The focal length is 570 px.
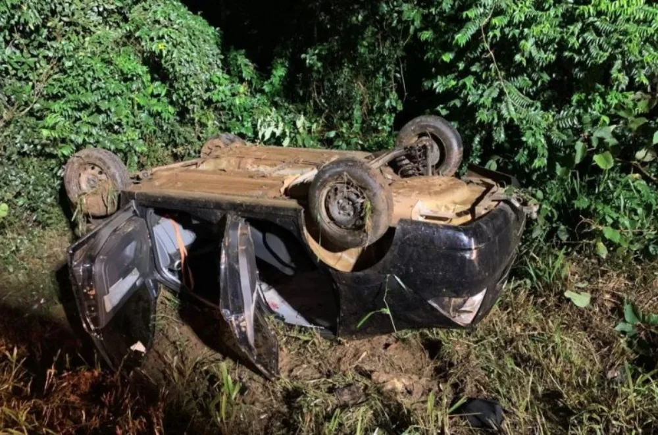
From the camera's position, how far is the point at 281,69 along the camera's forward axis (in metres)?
6.49

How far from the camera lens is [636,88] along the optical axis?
14.4ft

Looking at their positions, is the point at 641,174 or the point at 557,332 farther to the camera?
the point at 641,174

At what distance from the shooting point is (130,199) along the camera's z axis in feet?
12.7

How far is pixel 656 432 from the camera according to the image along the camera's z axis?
2.89 metres

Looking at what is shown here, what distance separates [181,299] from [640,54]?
149 inches

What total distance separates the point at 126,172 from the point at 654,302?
3786mm

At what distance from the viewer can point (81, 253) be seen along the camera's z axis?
3.52 m

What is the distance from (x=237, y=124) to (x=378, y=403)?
367cm

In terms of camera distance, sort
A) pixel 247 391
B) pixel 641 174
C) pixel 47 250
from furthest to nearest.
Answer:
pixel 47 250
pixel 641 174
pixel 247 391

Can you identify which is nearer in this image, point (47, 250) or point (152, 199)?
point (152, 199)

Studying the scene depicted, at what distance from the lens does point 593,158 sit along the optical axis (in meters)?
4.12

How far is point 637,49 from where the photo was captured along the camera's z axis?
4.03 metres

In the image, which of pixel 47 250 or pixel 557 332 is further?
pixel 47 250

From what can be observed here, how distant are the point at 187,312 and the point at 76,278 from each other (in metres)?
1.03

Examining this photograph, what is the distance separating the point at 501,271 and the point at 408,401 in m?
0.93

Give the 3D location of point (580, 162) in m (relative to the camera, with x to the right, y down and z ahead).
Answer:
(2.02, -0.44, 4.61)

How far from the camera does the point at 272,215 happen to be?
3424mm

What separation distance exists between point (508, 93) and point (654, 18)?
110 cm

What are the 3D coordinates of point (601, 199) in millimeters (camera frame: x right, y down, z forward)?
(1985, -134, 4188)

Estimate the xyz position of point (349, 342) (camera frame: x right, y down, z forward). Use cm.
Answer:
(14, 83, 379)

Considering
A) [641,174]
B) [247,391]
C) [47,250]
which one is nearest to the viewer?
[247,391]

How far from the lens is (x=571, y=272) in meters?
4.13
